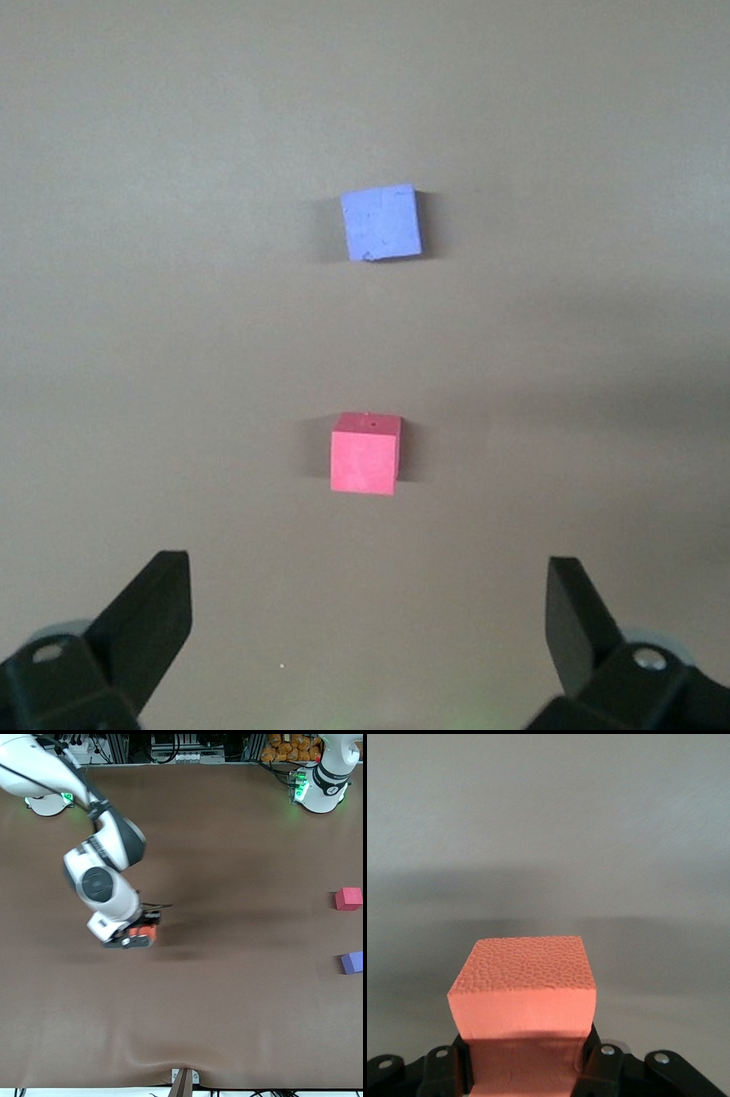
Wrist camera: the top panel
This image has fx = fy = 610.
- Is the gripper currently to the right of the pinkish-red cube @ (365,451), so that it must move left?
= Yes.
- Distance of the purple-blue cube @ (380,225) from the gripper fingertips (centimeters)? Just the number.
= 39.5
- How far should the end effector advance along its axis to be level with the pinkish-red cube @ (365,451) (centimeters)? Just the number.
= 39.1
